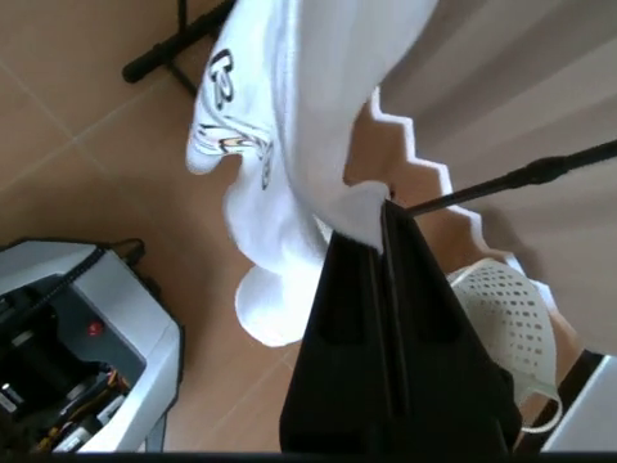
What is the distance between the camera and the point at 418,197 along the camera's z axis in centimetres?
139.3

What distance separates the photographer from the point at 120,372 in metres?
0.918

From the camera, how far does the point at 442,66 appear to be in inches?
41.42

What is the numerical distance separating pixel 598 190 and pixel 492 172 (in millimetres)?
298

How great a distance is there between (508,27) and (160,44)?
91.9cm

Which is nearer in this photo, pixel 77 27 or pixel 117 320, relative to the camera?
pixel 117 320

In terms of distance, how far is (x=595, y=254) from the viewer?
108.2 cm

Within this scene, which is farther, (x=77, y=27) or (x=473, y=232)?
(x=473, y=232)

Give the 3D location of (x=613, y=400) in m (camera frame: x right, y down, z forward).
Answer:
(0.998, 0.554, 1.280)

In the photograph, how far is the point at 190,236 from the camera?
3.981 ft

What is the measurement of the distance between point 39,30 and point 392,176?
3.540 ft

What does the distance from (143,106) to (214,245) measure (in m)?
0.438

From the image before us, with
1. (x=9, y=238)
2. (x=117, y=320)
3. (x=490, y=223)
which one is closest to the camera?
(x=117, y=320)

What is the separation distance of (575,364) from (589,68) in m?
1.187

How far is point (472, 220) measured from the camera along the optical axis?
1.436 metres

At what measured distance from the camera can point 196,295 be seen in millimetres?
1204

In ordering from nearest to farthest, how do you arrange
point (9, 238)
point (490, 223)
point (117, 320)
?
point (117, 320)
point (9, 238)
point (490, 223)

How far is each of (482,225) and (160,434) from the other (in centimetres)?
114.8

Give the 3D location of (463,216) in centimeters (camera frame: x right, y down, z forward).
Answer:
(54.6, -5.2, 143.1)

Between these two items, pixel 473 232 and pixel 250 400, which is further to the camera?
pixel 473 232

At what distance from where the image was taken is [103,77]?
1192 millimetres

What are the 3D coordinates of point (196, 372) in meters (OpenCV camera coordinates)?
(-0.309, 0.391, 1.185)

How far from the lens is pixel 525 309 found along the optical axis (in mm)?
1174
